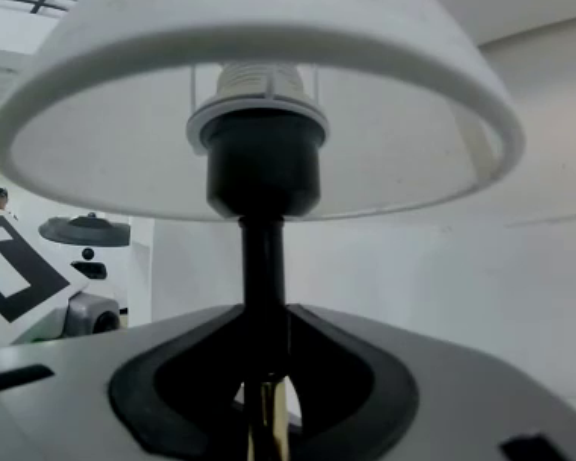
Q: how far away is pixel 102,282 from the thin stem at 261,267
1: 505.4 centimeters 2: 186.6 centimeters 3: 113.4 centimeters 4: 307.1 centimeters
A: 3
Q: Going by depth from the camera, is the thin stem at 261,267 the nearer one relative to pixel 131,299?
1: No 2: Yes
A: 2
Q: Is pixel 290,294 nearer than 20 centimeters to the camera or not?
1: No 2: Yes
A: 1
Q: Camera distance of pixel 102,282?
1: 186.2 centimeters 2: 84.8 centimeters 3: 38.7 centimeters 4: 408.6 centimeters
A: 2
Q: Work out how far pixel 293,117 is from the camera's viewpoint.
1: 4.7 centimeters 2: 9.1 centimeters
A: 2
